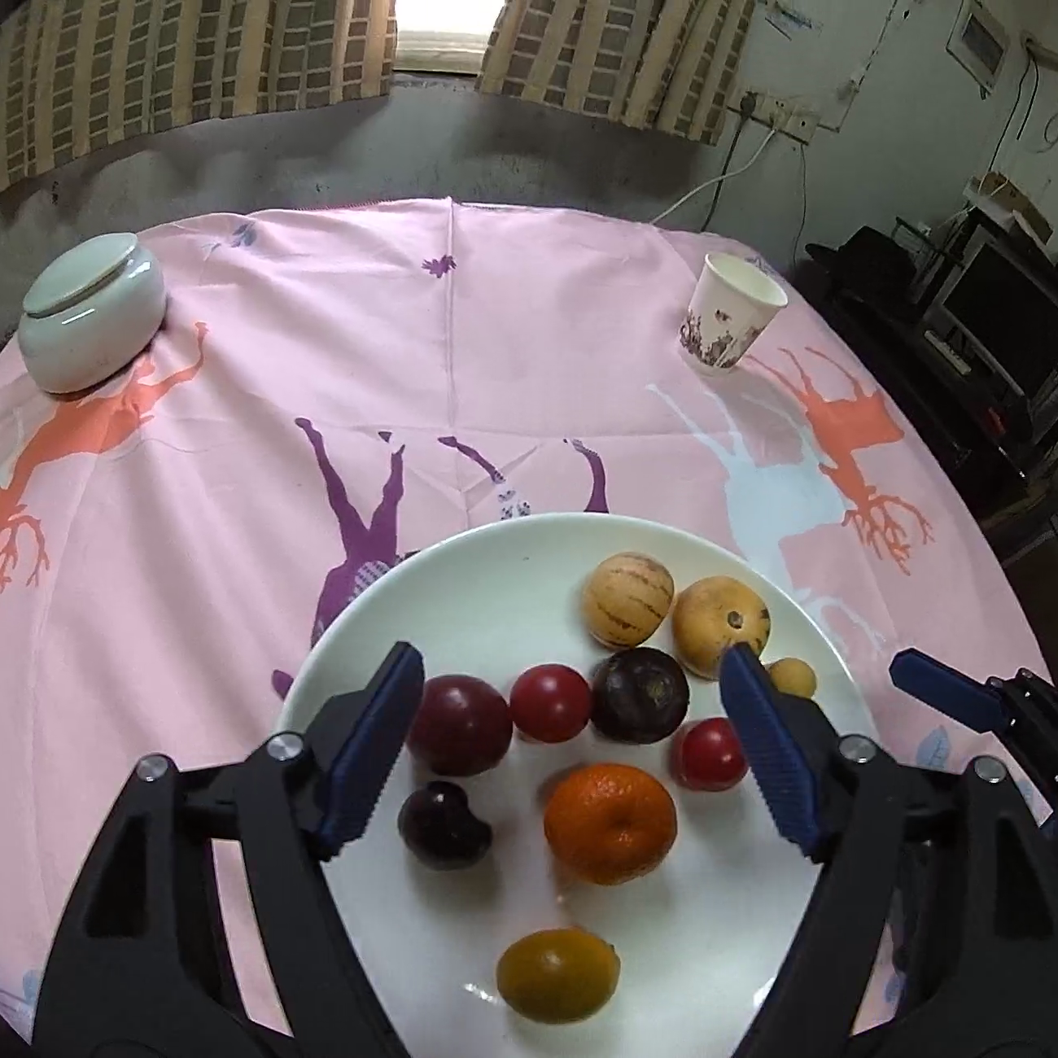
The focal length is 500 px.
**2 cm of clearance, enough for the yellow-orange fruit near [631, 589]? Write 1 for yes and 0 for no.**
0

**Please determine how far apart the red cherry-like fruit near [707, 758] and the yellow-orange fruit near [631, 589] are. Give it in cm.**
About 7.4 cm.

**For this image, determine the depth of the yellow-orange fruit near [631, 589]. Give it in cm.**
About 19.4 cm.

